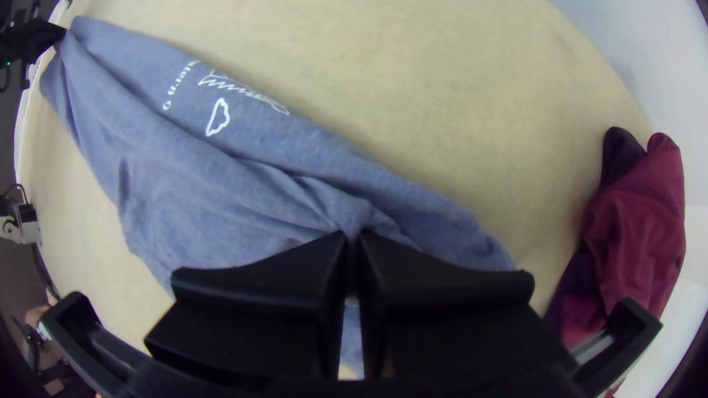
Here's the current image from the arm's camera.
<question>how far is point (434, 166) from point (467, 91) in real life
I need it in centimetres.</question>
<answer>5</answer>
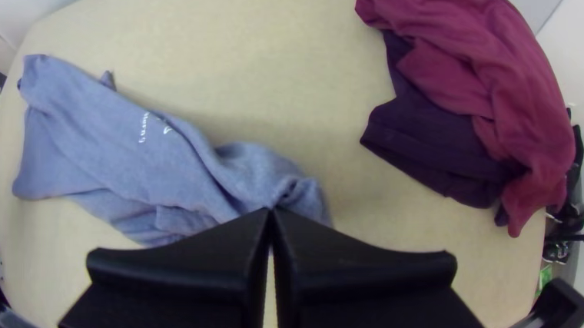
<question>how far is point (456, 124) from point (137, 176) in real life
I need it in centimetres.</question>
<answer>31</answer>
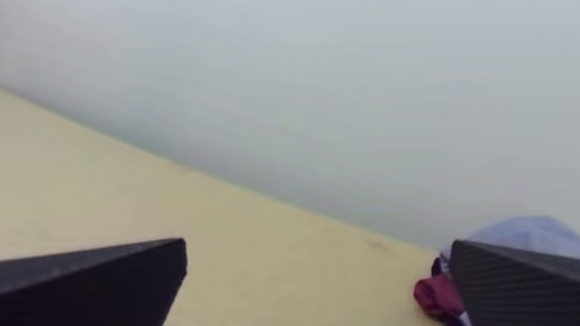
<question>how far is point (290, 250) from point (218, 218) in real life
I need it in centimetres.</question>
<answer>9</answer>
